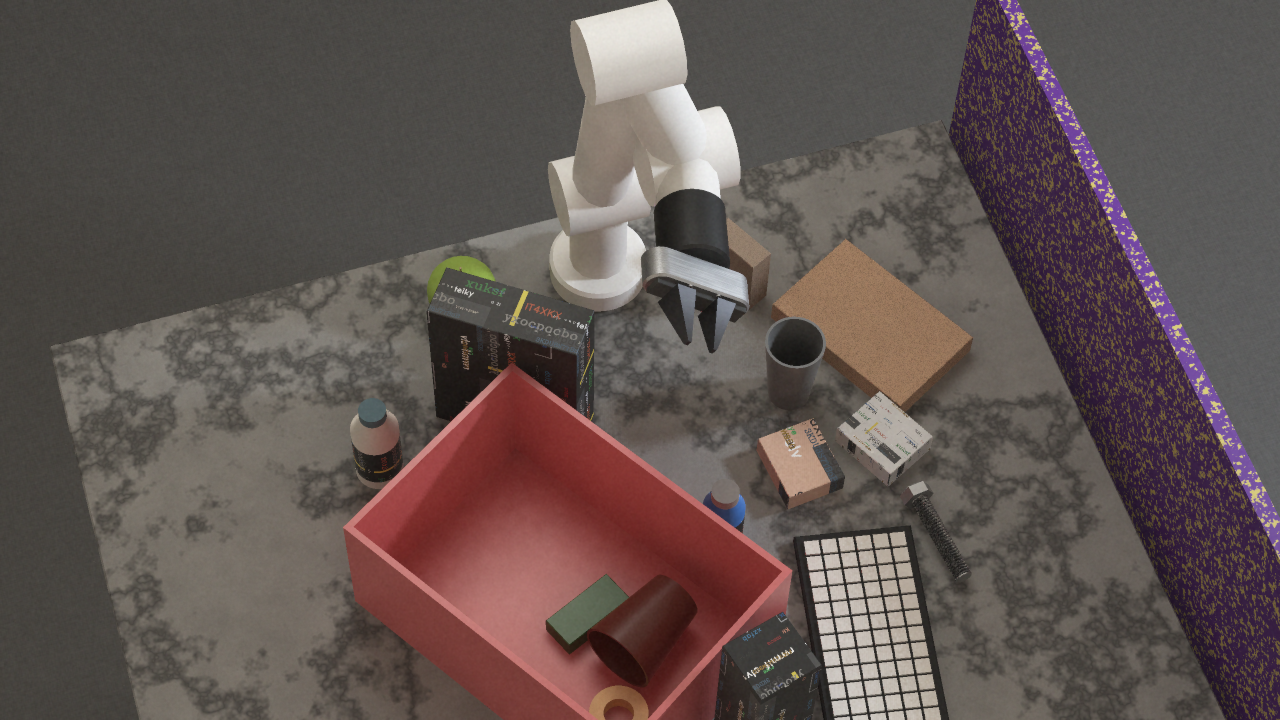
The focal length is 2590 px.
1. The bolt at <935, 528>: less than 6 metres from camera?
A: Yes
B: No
A
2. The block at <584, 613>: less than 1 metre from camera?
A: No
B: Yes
A
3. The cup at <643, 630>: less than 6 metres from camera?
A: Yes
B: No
A
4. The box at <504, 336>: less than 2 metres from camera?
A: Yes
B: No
B
